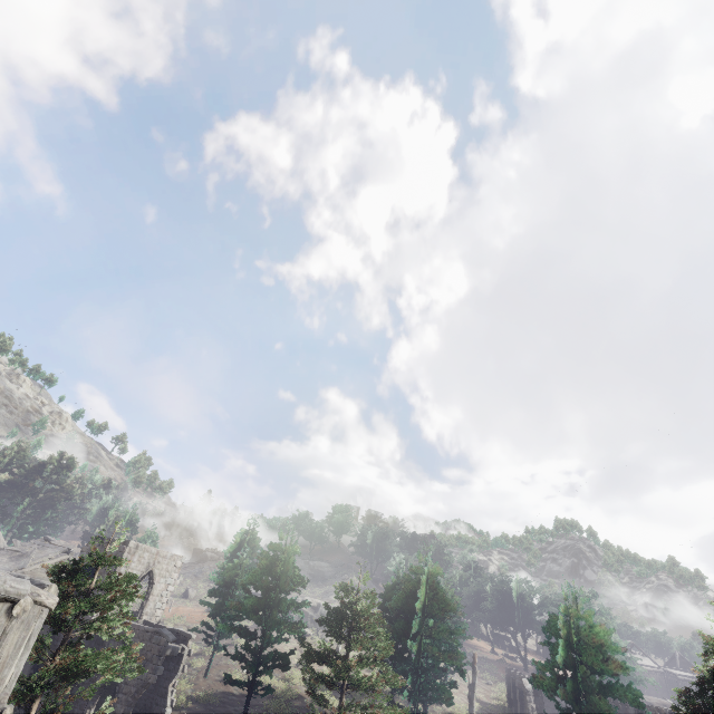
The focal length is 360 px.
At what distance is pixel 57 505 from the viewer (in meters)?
51.1

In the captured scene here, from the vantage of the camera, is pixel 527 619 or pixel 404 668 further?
pixel 527 619

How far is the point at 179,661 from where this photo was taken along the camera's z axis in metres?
24.2

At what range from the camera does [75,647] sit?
14445 millimetres

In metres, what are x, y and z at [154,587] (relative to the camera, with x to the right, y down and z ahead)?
(-15.71, 17.88, 27.70)

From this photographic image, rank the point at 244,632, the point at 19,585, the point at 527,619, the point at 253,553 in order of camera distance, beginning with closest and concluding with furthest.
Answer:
the point at 19,585
the point at 244,632
the point at 253,553
the point at 527,619

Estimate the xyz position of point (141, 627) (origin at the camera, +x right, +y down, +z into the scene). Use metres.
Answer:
(-14.00, 17.55, 23.16)

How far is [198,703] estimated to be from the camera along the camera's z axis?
81.9 feet

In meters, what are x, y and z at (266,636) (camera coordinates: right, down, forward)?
(-5.83, 17.92, 22.89)

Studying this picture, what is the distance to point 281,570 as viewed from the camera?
999 inches

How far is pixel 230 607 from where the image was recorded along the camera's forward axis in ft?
75.3

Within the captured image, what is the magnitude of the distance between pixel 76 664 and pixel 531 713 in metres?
36.6

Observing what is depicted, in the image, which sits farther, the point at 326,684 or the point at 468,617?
the point at 468,617

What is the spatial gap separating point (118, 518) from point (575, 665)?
222 ft

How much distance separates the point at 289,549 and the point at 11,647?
17.0 m

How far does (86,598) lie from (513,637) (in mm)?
68062

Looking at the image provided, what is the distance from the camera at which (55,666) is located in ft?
43.9

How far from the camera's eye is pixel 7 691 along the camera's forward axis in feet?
34.1

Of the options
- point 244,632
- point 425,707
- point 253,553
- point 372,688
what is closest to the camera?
point 372,688

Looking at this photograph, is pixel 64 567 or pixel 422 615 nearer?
pixel 64 567

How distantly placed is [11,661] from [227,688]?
78.3 ft

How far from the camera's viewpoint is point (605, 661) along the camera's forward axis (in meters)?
19.5

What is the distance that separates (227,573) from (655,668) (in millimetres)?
76726
